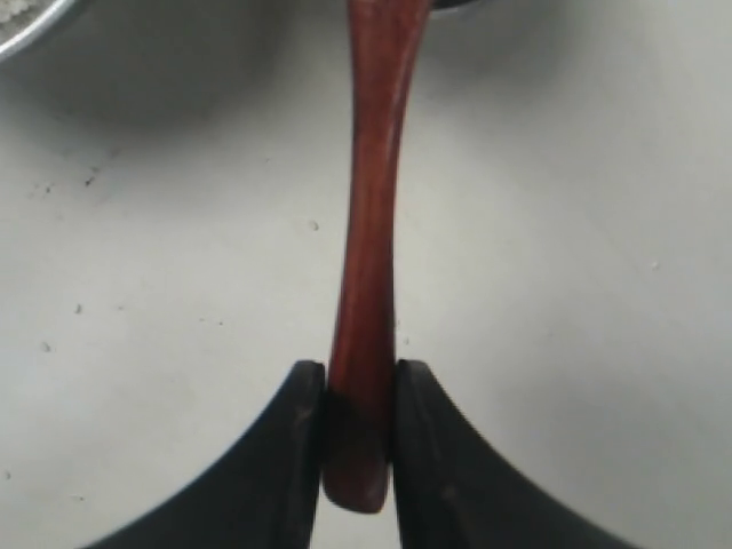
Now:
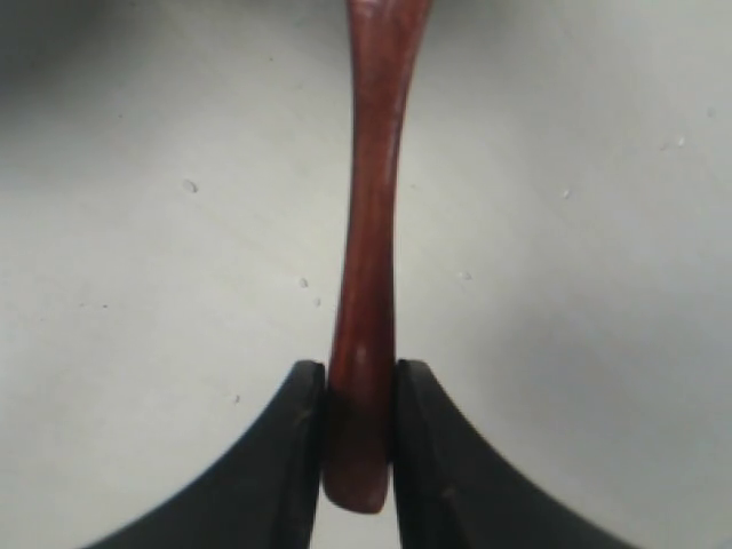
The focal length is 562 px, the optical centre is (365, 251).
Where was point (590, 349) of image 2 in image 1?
[665, 422]
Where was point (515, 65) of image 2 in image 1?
[619, 143]
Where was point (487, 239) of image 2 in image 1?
[575, 301]
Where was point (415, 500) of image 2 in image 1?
on the gripper
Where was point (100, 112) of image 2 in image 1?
[250, 154]
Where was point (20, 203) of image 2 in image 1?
[169, 225]
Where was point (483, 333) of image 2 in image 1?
[559, 392]
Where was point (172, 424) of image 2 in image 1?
hidden
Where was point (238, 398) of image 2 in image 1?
hidden
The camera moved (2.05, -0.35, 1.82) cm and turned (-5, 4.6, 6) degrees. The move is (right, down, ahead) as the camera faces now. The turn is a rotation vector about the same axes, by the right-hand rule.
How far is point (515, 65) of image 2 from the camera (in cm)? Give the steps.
In image 1: (619, 143)
Lens distortion: small
Without the rotation = (619, 143) rotated by (5, -4.6, -6) degrees = (557, 72)
Parallax in x = 557 - 515 = 42 px
Pixels from centre = 557 - 365 = 192 px
Depth = (focal length · move right - pixels from centre · move ahead) / parallax = (562 · 2.05 - 192 · 1.82) / 42 = (1152.1 - 349.44) / 42 = 802.66 / 42 = 19.1 cm
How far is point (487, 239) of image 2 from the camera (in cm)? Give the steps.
In image 1: (575, 301)
Lens distortion: small
Without the rotation = (575, 301) rotated by (5, -4.6, -6) degrees = (526, 232)
Parallax in x = 526 - 487 = 39 px
Pixels from centre = 526 - 365 = 161 px
Depth = (focal length · move right - pixels from centre · move ahead) / parallax = (562 · 2.05 - 161 · 1.82) / 39 = (1152.1 - 293.02) / 39 = 859.08 / 39 = 22.0 cm
